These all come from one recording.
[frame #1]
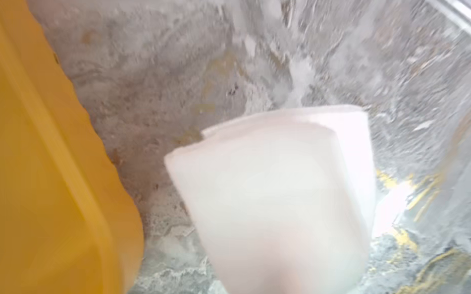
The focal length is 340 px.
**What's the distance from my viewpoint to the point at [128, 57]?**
20.1 cm

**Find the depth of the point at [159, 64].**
20.0 cm

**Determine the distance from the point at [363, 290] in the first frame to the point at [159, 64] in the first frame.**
17.0 cm

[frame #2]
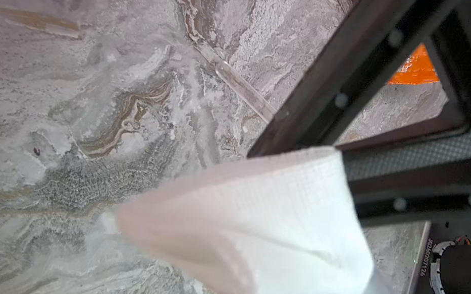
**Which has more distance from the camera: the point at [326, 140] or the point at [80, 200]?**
the point at [80, 200]

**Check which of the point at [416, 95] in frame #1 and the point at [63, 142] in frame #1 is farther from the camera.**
the point at [416, 95] in frame #1

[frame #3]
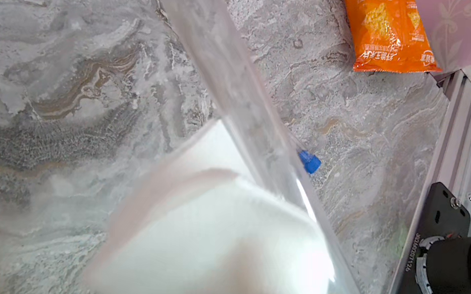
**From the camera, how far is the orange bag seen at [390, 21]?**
36.5 cm

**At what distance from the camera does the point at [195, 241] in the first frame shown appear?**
20.1 cm

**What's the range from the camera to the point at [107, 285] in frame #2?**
24.7 cm

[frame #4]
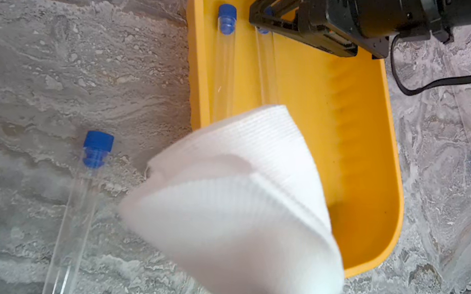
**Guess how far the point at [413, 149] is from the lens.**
36.6 cm

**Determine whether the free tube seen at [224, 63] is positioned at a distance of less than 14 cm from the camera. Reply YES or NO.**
NO

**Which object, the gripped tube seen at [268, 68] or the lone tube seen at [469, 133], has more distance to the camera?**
the lone tube

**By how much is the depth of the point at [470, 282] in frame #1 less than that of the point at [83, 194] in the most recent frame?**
5.2 cm

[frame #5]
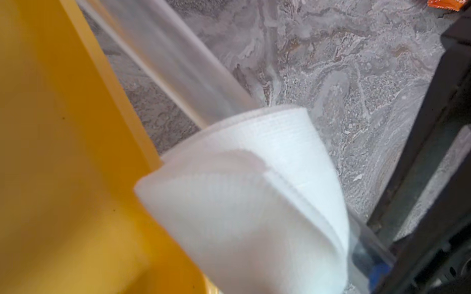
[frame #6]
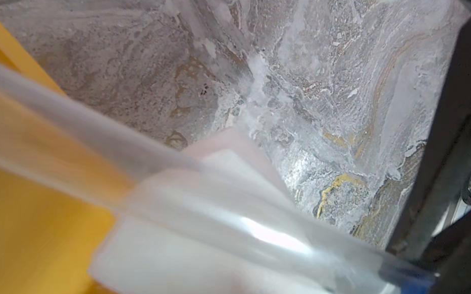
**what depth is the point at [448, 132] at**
7.8 cm

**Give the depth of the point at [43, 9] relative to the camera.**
19.8 cm

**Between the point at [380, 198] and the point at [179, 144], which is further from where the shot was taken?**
the point at [380, 198]

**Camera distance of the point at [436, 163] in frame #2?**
7.0 cm

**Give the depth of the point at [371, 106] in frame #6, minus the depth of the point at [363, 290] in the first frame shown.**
6.5 cm

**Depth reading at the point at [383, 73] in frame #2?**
5.9 cm

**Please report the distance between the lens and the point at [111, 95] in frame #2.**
27.4 cm

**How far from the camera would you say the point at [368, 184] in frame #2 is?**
7.3 cm

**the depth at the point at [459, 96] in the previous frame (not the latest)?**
9.0 cm

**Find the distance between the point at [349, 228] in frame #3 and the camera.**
32.7 cm

